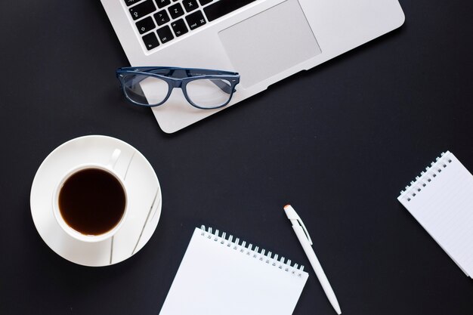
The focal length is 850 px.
Can the hand, opened 24 centimeters, get around the white saucer seen at column 137, row 200?
(A) No
(B) Yes
Answer:
B
Measure longest side of the pen clip seen at column 297, row 218.
(A) 9.3 centimeters
(B) 1.9 centimeters
(C) 3.2 centimeters
(D) 5.5 centimeters
Answer:
D
Can u tell how long the eyeglasses seen at column 182, row 78 is
(A) 46.5 centimeters
(B) 12.9 centimeters
(C) 24.5 centimeters
(D) 6.8 centimeters
Answer:
B
How far is it from the coffee cup seen at column 91, row 201 over to the white ceramic cup seen at column 75, row 171?
(A) 3.0 centimeters
(B) 4.3 centimeters
Answer:
B
What distance separates the black eyeglass frame seen at column 180, row 81 from the camera?
(A) 50.4 centimeters
(B) 95.0 centimeters
Answer:
B
is the white ceramic cup seen at column 75, row 171 over 10 centimeters wide
(A) No
(B) Yes
Answer:
A
The coffee cup seen at column 91, row 201 — how wide is it in reality?
(A) 8.4 centimeters
(B) 4.7 centimeters
(C) 2.6 centimeters
(D) 1.5 centimeters
Answer:
A
Before I go further, how long is the black eyeglass frame seen at column 180, row 81?
(A) 13.4 centimeters
(B) 8.6 centimeters
Answer:
A
